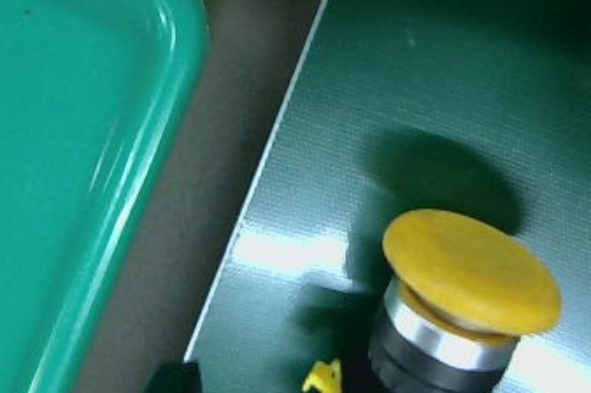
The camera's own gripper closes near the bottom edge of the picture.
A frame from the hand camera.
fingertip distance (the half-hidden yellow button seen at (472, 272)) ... 2.1 cm.
